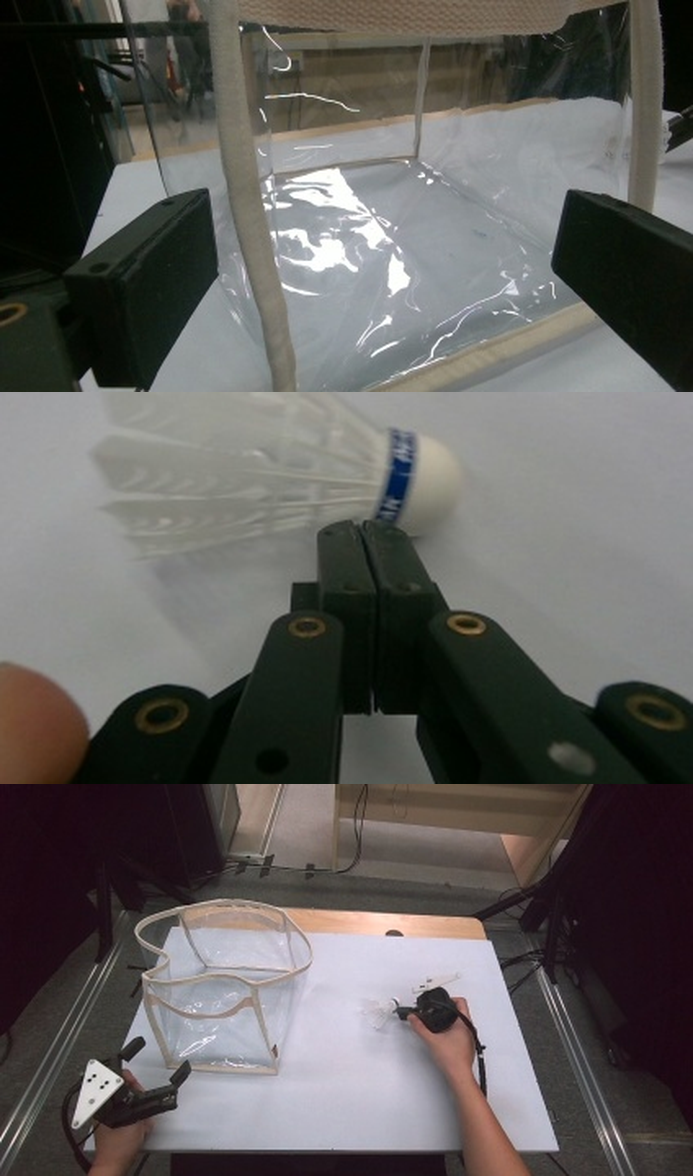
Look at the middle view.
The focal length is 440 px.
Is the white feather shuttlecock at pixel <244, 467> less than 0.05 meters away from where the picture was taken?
no
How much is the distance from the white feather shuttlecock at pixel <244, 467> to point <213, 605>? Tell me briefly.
Estimated: 0.039 meters.
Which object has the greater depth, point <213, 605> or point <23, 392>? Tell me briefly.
Looks like point <23, 392>.
